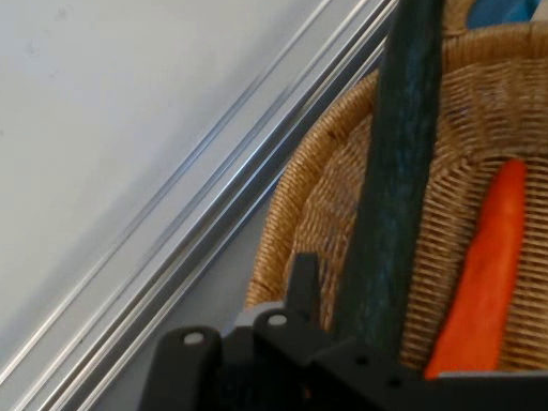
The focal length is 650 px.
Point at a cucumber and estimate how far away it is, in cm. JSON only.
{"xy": [371, 302], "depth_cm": 32.5}
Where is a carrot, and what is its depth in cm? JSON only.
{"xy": [471, 337], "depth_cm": 33.0}
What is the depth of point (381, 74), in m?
0.351
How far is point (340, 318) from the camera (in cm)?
33.0
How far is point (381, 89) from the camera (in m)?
0.348
